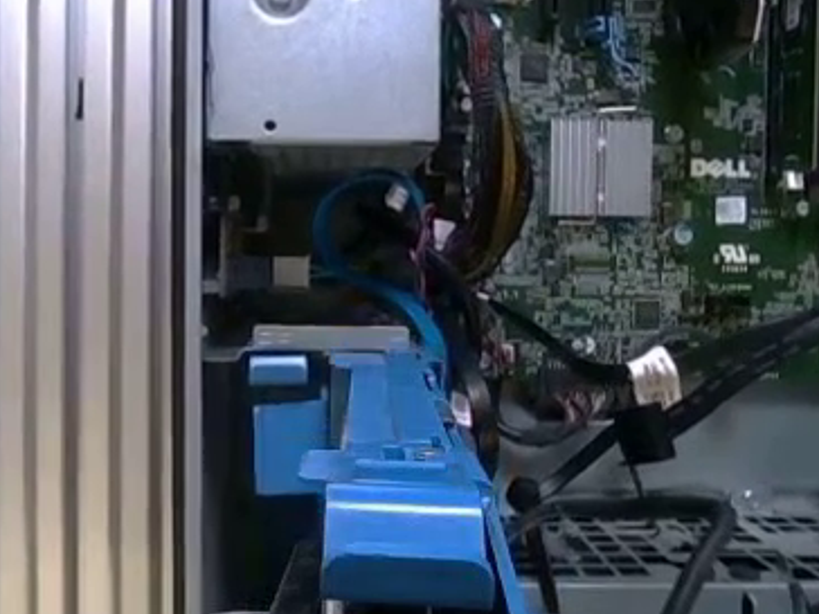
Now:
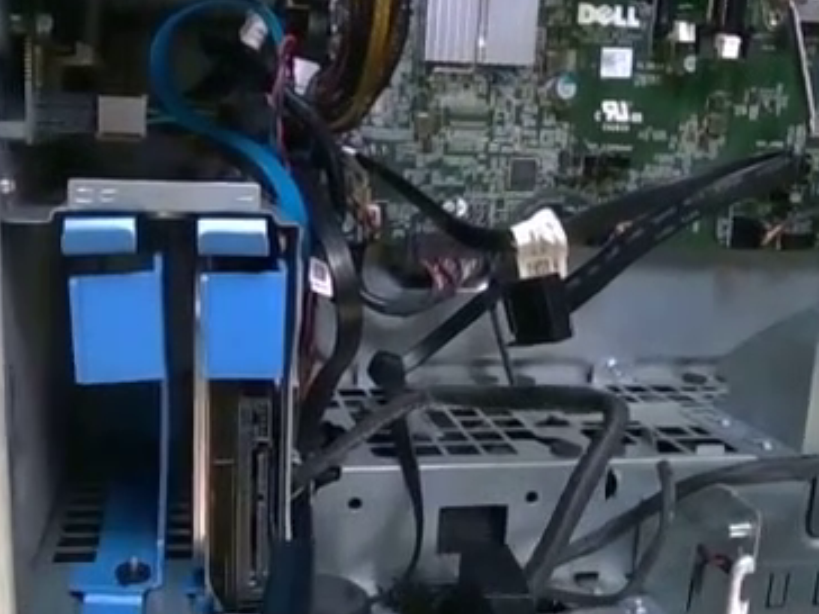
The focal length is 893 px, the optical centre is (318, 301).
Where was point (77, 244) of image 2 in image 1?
[261, 377]
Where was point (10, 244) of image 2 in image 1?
[205, 379]
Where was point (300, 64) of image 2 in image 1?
[439, 224]
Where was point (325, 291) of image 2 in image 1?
[465, 421]
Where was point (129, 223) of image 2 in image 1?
[301, 360]
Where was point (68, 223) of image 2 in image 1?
[253, 361]
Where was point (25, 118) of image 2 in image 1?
[219, 277]
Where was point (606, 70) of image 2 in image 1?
[721, 217]
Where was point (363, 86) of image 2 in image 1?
[494, 240]
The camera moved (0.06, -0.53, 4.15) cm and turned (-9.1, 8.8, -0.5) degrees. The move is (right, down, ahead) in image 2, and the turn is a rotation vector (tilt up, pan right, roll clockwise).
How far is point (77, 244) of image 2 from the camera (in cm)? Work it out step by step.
Same point in image 1: (261, 377)
Lens distortion: small
Without the rotation = (261, 377) rotated by (9.1, -8.8, 0.5) degrees = (121, 234)
Disparity in x = 121 - 77 = 44 px
Pixels from centre = 121 - 318 = -197 px
Depth = (focal length * move right - pixels from centre * move ahead) / disparity = (893 * 0.06 - (-197) * 4.15) / 44 = (53.58 - (-817.55)) / 44 = 871.13 / 44 = 19.8 cm
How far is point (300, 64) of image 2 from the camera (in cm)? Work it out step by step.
Same point in image 1: (439, 224)
Lens distortion: small
Without the rotation = (439, 224) rotated by (9.1, -8.8, 0.5) degrees = (304, 79)
Disparity in y = 79 - 64 = 15 px
Pixels from centre = 79 - 301 = -222 px
Depth = (focal length * move down - pixels from centre * move ahead) / disparity = (893 * (-0.53) - (-222) * 4.15) / 15 = (-473.29 - (-921.3)) / 15 = 448.01 / 15 = 29.9 cm
